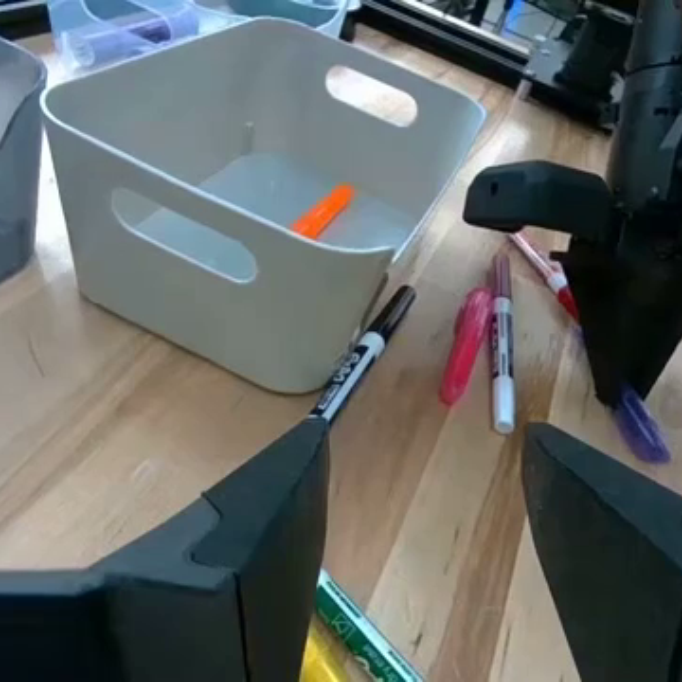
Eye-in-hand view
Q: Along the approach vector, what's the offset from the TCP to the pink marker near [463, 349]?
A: 20.7 centimetres
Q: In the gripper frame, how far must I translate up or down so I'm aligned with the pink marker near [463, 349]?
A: 5.8 centimetres down
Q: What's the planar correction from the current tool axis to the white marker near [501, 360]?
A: 5.1 centimetres to the right and 6.2 centimetres down
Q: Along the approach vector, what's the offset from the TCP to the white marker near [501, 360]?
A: 20.2 centimetres
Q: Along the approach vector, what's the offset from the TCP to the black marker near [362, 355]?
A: 17.4 centimetres
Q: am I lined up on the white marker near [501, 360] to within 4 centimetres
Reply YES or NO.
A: NO
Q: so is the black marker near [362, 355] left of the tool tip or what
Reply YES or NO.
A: YES
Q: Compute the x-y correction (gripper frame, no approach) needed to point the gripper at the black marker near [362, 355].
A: 2.0 centimetres to the left and 4.8 centimetres down
